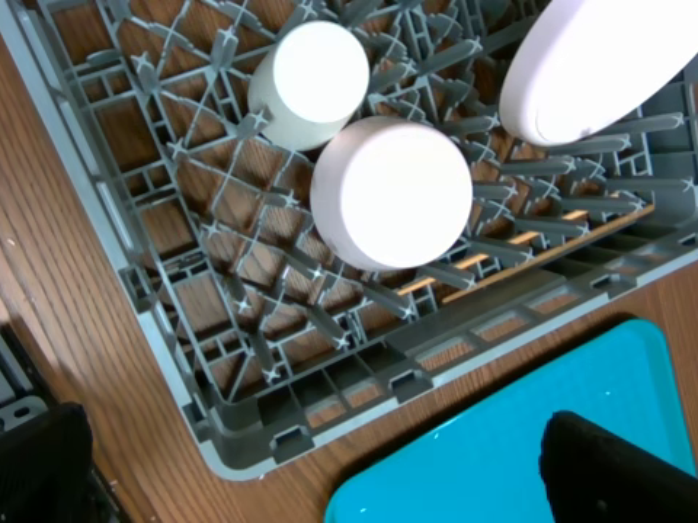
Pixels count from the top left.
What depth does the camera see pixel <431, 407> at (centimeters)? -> Roughly 47 centimeters.
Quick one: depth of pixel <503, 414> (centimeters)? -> 50 centimeters.
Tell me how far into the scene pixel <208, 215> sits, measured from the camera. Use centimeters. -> The depth is 37 centimeters.
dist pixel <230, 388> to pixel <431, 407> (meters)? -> Looks like 0.20 meters.
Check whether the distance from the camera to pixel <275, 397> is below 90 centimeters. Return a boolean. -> true
